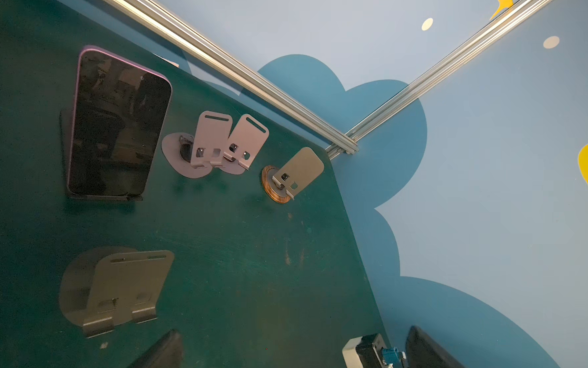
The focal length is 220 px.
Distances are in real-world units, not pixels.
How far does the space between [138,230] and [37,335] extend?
0.401 feet

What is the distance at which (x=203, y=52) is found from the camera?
430mm

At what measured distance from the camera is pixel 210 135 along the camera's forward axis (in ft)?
1.117

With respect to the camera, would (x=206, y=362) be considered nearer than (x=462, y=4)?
Yes

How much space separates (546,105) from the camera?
0.511 m

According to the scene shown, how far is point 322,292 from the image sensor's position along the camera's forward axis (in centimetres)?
47.6

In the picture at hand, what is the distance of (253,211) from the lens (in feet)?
1.439

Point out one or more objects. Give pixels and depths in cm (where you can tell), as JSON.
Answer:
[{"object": "wooden-based stand", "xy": [298, 172], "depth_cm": 46.6}, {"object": "black stand", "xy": [65, 137]}, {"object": "purple-edged phone", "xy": [119, 127], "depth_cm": 22.6}]

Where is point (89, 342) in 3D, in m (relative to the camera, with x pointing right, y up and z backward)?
(-0.200, -0.144, -0.202)

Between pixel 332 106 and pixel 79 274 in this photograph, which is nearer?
pixel 79 274

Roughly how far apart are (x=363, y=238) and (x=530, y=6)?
2.119 feet

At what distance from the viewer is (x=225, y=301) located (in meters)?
0.315

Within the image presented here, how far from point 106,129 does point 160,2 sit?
288 mm

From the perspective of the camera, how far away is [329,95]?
0.645 meters

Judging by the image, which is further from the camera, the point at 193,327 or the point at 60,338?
the point at 193,327

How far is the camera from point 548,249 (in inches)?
17.96

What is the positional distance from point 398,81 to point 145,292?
73.4cm

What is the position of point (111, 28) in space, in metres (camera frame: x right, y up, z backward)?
(-0.302, 0.238, -0.399)
